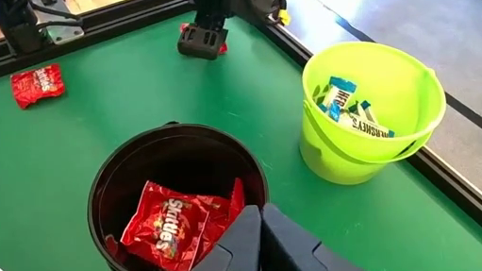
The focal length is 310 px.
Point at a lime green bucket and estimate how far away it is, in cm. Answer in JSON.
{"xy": [347, 155], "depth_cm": 31.4}
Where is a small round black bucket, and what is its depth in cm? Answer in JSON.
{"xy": [184, 156], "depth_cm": 31.6}
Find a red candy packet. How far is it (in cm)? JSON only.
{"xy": [37, 84], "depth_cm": 46.3}
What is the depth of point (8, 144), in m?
0.413
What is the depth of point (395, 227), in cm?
35.8
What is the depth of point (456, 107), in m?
1.638
